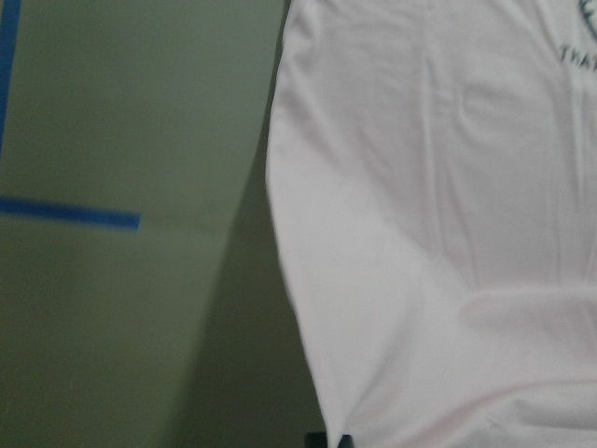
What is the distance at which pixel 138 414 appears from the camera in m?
0.29

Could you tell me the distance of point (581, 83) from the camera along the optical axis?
0.35m

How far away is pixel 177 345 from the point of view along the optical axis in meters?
0.30

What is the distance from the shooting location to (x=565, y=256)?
13.72 inches

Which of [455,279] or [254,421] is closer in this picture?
[254,421]

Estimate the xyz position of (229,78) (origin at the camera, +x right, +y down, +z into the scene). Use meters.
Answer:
(-0.050, -0.107, 0.314)

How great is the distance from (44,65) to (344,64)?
0.680 ft

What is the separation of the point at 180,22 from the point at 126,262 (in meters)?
0.17

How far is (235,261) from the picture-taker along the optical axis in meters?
0.31

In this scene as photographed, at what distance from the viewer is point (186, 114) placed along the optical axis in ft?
1.01

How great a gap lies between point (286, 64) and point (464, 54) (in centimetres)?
14.1

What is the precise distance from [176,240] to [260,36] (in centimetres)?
16.0

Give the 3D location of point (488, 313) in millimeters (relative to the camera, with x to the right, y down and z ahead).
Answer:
(142, 65, 326)

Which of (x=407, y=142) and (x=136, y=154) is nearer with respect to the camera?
(x=136, y=154)

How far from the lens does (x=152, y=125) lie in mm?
302

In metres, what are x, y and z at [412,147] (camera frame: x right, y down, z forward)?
(0.085, -0.060, 0.326)

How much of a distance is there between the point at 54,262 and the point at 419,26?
12.21 inches

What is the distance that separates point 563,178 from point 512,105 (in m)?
0.07

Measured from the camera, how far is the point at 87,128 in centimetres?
29.2

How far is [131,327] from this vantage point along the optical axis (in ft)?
0.96

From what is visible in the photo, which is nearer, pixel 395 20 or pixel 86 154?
pixel 86 154
